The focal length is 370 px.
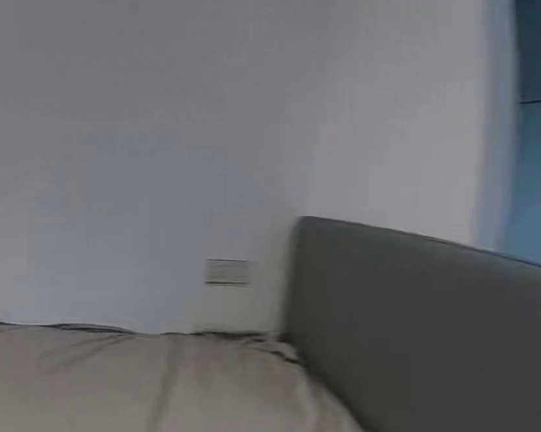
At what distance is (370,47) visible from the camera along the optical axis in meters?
1.20

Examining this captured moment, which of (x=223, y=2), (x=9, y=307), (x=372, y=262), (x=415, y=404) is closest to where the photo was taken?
(x=415, y=404)

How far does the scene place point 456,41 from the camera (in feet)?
2.76

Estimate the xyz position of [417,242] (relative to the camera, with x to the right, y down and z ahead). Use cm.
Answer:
(32.8, 4.8, 79.5)

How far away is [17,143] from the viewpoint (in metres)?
1.12

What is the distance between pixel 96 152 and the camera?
1.23 metres

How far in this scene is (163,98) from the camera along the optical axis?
1.29 m

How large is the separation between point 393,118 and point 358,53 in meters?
0.36

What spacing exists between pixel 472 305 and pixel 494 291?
57 millimetres

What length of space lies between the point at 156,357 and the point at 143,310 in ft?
0.85

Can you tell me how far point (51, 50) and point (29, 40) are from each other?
106 millimetres

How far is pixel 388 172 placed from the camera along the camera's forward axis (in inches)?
42.24

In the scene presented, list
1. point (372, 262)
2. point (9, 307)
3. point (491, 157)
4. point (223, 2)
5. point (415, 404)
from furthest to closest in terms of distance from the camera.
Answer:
point (223, 2), point (9, 307), point (372, 262), point (491, 157), point (415, 404)

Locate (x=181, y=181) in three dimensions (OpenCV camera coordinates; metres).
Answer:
(-0.319, -0.132, 1.333)

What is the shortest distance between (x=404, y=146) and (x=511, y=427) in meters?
0.76

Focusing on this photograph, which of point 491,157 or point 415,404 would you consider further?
point 491,157

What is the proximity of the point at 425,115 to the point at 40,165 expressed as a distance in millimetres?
1242

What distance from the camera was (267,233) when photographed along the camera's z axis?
1.46 m

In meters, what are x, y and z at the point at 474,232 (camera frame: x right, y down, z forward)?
(0.470, 0.020, 0.782)

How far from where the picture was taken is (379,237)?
0.93 meters

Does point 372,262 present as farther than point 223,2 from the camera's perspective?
No

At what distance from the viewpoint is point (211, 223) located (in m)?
1.38

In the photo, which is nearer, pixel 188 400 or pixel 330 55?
pixel 188 400
